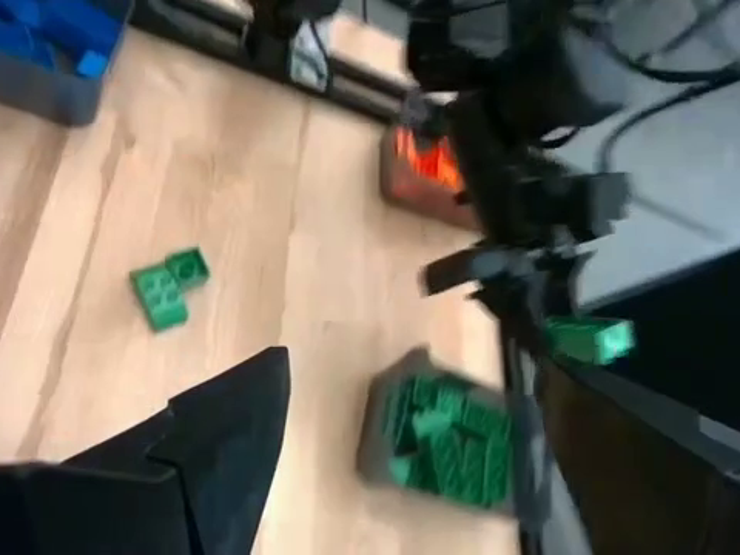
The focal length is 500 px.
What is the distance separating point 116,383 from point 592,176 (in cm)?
42.0

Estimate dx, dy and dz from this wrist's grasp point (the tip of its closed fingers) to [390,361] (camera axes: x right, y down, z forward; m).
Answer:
(0.013, 0.078, 0.465)

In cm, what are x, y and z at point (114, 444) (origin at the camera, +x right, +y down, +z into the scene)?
(-3.2, 2.1, 6.2)

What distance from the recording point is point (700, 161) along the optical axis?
323.0 cm

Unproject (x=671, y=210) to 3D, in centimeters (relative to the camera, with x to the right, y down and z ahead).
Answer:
(173.1, -38.5, 282.6)

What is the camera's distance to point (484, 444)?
547 millimetres

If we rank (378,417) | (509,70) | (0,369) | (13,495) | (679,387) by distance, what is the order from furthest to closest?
(679,387) > (378,417) > (0,369) > (509,70) > (13,495)

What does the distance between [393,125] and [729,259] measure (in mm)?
1318

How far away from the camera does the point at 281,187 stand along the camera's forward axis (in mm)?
594

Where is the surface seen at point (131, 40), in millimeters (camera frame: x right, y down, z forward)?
(-275, -273, 571)

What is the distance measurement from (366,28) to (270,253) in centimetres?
43.5

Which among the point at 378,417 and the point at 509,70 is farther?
the point at 378,417

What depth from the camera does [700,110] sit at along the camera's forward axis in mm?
3523

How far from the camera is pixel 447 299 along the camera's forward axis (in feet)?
2.140

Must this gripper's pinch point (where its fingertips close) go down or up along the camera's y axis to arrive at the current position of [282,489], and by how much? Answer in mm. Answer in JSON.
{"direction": "down", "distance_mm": 181}

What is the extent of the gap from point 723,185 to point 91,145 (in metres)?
3.841

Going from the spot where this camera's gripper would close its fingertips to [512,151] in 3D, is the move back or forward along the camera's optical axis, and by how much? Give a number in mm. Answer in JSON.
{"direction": "forward", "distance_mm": 261}

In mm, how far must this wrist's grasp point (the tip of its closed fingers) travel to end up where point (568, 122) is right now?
283

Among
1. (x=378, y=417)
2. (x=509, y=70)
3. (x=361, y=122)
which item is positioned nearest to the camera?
(x=509, y=70)

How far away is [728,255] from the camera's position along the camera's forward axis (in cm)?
147.8

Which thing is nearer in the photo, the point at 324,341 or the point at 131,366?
the point at 131,366

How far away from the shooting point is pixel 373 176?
0.671 meters

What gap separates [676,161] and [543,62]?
3.345 meters

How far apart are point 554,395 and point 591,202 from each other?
279mm

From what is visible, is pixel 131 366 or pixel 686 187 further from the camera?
pixel 686 187

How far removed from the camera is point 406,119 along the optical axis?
0.657 metres

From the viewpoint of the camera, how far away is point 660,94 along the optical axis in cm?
333.3
